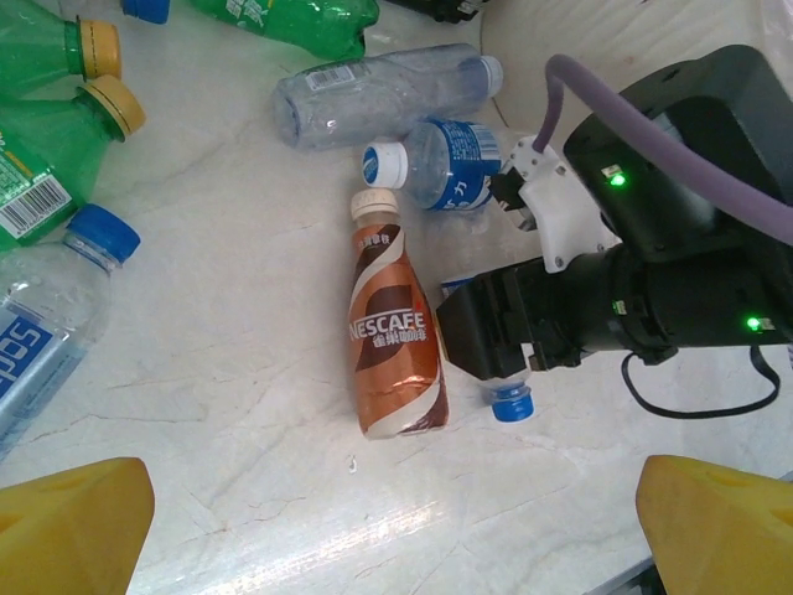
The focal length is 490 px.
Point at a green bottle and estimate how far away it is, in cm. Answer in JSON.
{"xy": [53, 141], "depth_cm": 23.1}
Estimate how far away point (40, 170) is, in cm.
22.2
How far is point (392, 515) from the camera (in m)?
0.340
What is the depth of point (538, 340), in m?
0.268
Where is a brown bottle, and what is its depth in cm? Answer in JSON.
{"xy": [400, 389], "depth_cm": 28.7}
